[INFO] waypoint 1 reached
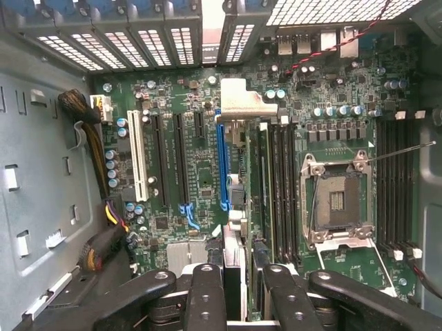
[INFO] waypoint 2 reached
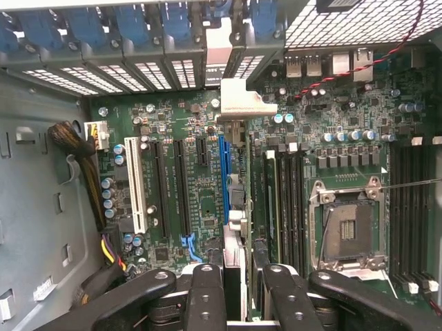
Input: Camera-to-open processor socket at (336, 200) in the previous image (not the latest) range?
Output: 28.2 cm
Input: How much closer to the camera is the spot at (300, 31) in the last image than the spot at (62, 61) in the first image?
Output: 3.3 cm
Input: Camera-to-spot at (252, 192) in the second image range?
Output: 25.5 cm
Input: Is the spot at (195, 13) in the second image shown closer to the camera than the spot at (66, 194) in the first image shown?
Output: yes
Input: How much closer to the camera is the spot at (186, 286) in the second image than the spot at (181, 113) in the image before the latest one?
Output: 16.2 cm
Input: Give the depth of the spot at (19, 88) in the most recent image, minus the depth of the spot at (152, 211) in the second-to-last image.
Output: -11.4 cm
